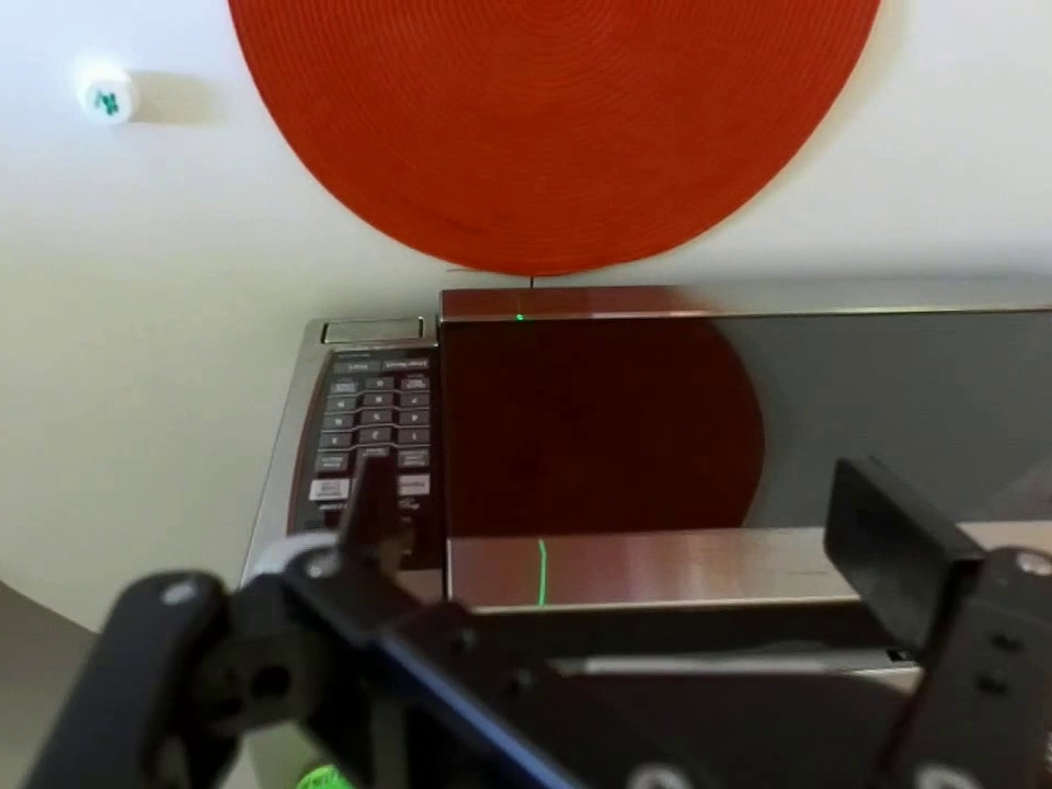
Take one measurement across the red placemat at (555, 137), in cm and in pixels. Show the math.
Real span: about 32.0 cm
Opposite edges: (286, 137), (807, 137)
Apparent span = 807 - 286 = 521 px
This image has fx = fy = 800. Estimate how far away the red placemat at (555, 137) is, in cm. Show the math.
Distance = focal length * real span / apparent span = 800 * 32.0 / 521 = 49.1 cm
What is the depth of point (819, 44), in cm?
46.8
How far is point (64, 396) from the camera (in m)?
0.60
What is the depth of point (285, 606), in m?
0.11
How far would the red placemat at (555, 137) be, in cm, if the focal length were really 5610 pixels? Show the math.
Distance = focal length * real span / apparent span = 5610 * 32.0 / 521 = 344.6 cm
